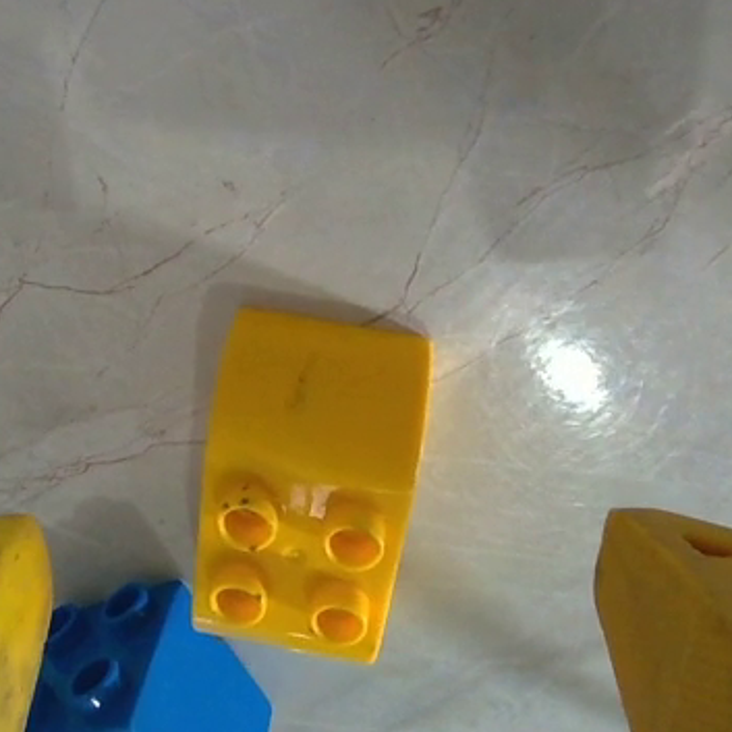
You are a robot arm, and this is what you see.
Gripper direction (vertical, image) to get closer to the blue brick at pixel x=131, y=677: down.
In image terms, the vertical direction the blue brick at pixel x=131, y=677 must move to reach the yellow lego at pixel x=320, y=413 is up.
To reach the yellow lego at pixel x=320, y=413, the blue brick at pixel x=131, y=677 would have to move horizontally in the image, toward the right.
